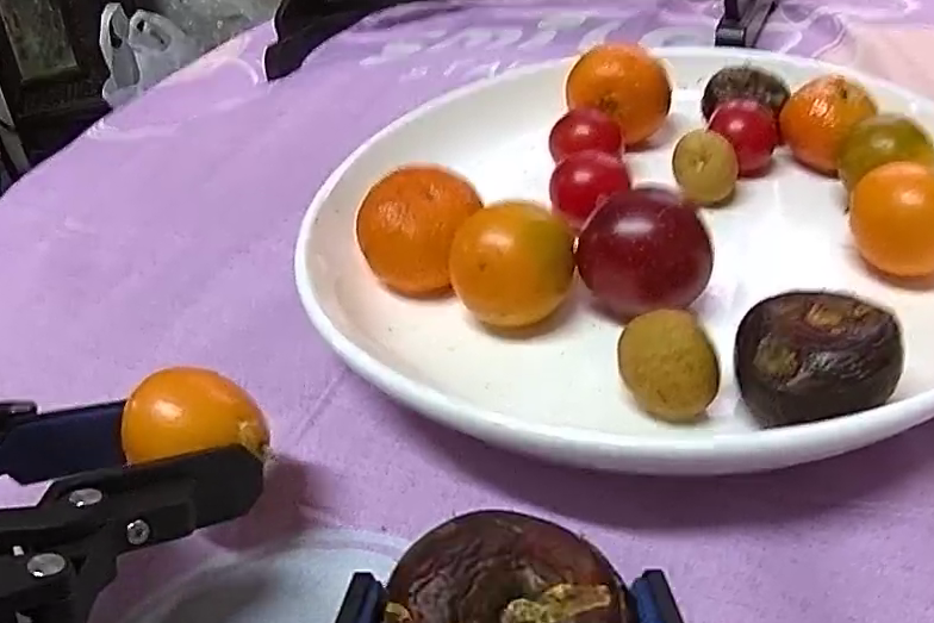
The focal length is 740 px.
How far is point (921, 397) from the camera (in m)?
0.14
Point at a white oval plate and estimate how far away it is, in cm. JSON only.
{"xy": [546, 396], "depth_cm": 20.1}
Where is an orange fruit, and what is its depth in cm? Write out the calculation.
Location: (413, 212)
Edges: (389, 287), (435, 167)
Apparent size = √((435 - 389)² + (287 - 167)²) = 129 px
Physical size ≈ 4.2 cm
Distance from the camera = focal length · physical size / apparent size = 740 · 4.2 / 129 = 24.1 cm
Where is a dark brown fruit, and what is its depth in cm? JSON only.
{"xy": [506, 616], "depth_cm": 10.4}
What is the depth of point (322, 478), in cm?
20.3
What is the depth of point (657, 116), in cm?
28.2
